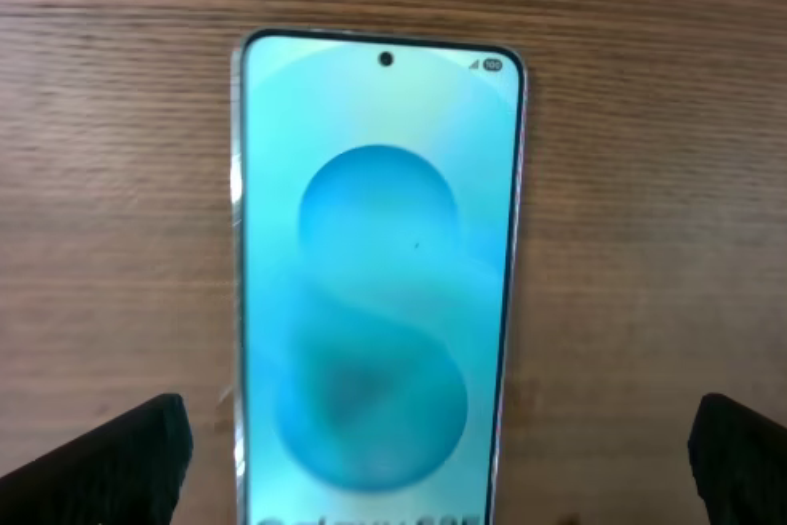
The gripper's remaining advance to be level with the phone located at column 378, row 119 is 5 centimeters.
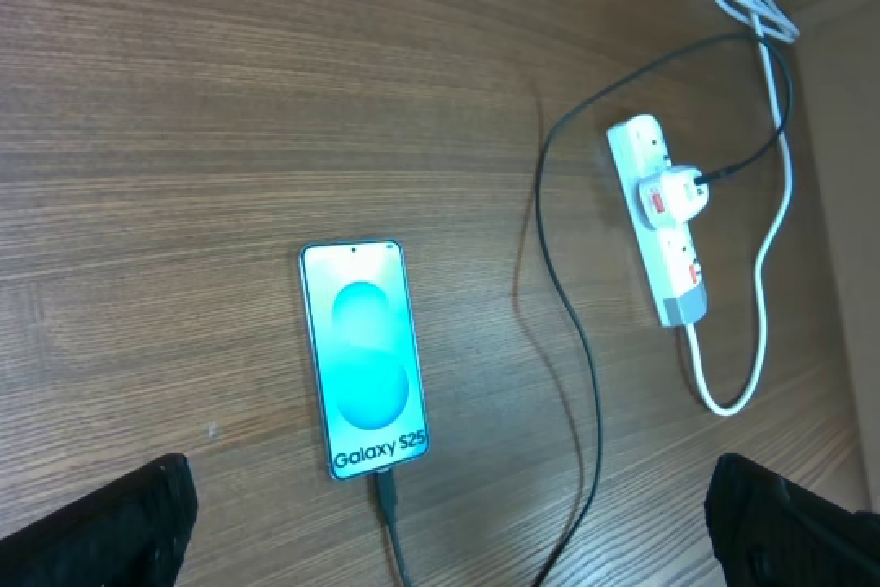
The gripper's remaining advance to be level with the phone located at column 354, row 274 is 24 centimeters.
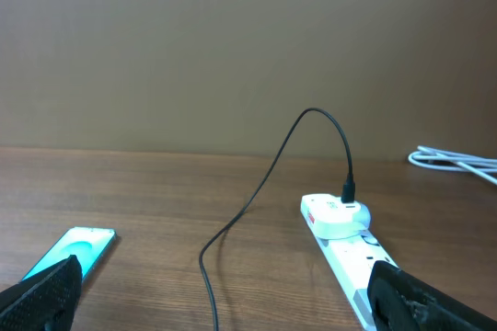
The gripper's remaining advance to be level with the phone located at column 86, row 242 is 22 centimeters.
